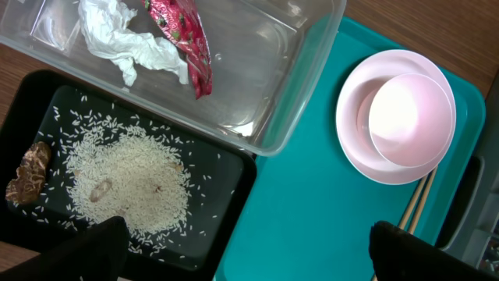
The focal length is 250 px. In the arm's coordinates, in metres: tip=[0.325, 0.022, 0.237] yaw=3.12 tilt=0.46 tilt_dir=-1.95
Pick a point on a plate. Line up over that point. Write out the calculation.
Plate: at (394, 62)
Where the gripper would land: (217, 161)
Gap right in the picture ~ 0.242 m
Gap up in the picture ~ 0.136 m
Picture right, in the arm's axes = (cos(yaw), sin(yaw)) = (cos(3.12), sin(3.12)) = (-1.000, 0.022)
Picture up, in the arm's axes = (-sin(yaw), cos(yaw)) = (-0.022, -1.000)
Move = gap right * picture right + gap up * picture up = 0.242 * (-1.000, 0.022) + 0.136 * (-0.022, -1.000) = (-0.245, -0.131) m
Target = tip + move = (0.325, 0.022) + (-0.245, -0.131) = (0.080, -0.109) m
Distance to move = sqrt((-0.245)**2 + (-0.131)**2) = 0.278 m
Lined up already (within 0.02 m)? 0.278 >= 0.02, so no
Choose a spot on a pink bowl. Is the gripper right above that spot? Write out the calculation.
Pink bowl: at (411, 110)
Where the gripper would land: (217, 161)
Gap right in the picture ~ 0.275 m
Gap up in the picture ~ 0.072 m
Picture right, in the arm's axes = (cos(yaw), sin(yaw)) = (cos(3.12), sin(3.12)) = (-1.000, 0.022)
Picture up, in the arm's axes = (-sin(yaw), cos(yaw)) = (-0.022, -1.000)
Move = gap right * picture right + gap up * picture up = 0.275 * (-1.000, 0.022) + 0.072 * (-0.022, -1.000) = (-0.277, -0.066) m
Target = tip + move = (0.325, 0.022) + (-0.277, -0.066) = (0.048, -0.044) m
Distance to move = sqrt((-0.277)**2 + (-0.066)**2) = 0.285 m
Lined up (within 0.02 m)? 0.285 >= 0.02, so no
